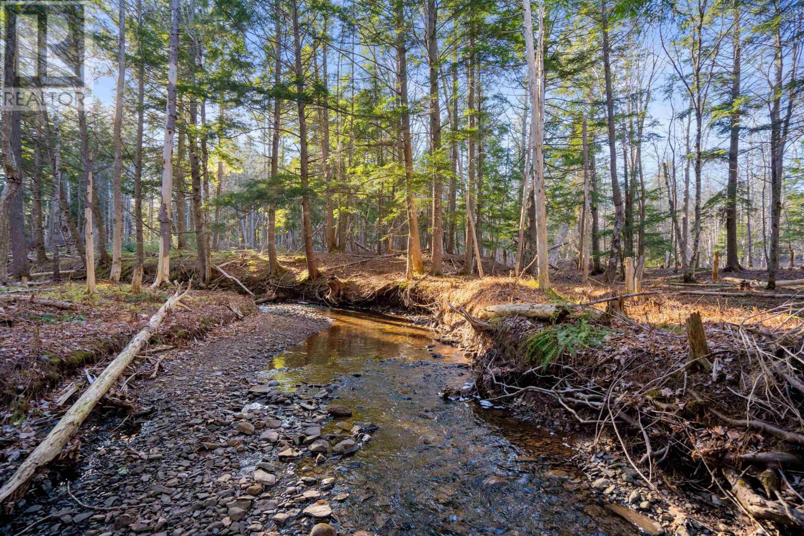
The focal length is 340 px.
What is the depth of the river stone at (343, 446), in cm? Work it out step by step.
Opposite edges: (331, 450), (357, 444)
Real span: about 33.8 cm
Span in pixels = sqrt((357 - 331)^2 + (450 - 444)^2) = 27 px
Distance from the camera = focal length * real span / span in pixels = 340 * 33.8 / 27 = 425.6 cm
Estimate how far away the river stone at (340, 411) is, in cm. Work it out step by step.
Opposite edges: (326, 410), (352, 410)
Real span: about 39.6 cm
Span in pixels = 352 - 326 = 26 px
Distance from the camera = focal length * real span / span in pixels = 340 * 39.6 / 26 = 517.8 cm
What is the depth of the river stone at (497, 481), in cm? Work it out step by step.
Opposite edges: (483, 481), (508, 481)
Real span: about 28.2 cm
Span in pixels = 508 - 483 = 25 px
Distance from the camera = focal length * real span / span in pixels = 340 * 28.2 / 25 = 383.5 cm
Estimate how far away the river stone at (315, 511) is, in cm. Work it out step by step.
Opposite edges: (303, 510), (332, 511)
Real span: about 27.4 cm
Span in pixels = sqrt((332 - 303)^2 + (511 - 510)^2) = 29 px
Distance from the camera = focal length * real span / span in pixels = 340 * 27.4 / 29 = 321.2 cm
